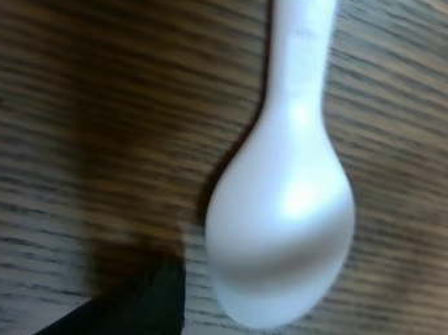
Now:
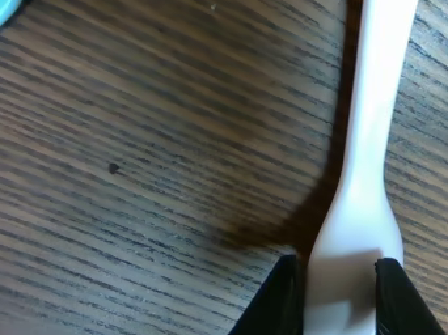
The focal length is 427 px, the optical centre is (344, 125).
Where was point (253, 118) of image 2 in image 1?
[161, 22]
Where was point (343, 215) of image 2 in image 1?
[285, 124]
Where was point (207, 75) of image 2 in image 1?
out of view
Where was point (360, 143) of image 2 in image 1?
[293, 39]
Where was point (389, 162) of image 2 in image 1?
[330, 60]
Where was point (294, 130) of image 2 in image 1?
[213, 32]
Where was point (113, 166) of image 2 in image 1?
out of view
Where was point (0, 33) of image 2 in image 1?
out of view
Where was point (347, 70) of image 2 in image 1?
out of view
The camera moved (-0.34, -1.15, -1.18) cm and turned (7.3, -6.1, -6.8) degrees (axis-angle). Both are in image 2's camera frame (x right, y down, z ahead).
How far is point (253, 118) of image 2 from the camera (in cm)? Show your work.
In image 1: (161, 22)
Lens distortion: small
Without the rotation = (161, 22) rotated by (-7.3, 6.1, 6.8) degrees = (226, 64)
Disparity in y = 64 − 118 = -54 px
Pixels from centre = 64 − 125 = -61 px
Depth = (focal length × move down − pixels from centre × move ahead) / disparity = (427 × (-1.15) − (-61) × (-1.18)) / (-54) = (-491.05 − 71.98) / (-54) = -563.03 / (-54) = 10.4 cm
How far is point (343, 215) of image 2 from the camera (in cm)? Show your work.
In image 1: (285, 124)
Lens distortion: small
Without the rotation = (285, 124) rotated by (-7.3, 6.1, 6.8) degrees = (328, 174)
Disparity in y = 174 − 215 = -41 px
Pixels from centre = 174 − 125 = 49 px
Depth = (focal length × move down − pixels from centre × move ahead) / disparity = (427 × (-1.15) − 49 × (-1.18)) / (-41) = (-491.05 − (-57.82)) / (-41) = -433.23 / (-41) = 10.6 cm
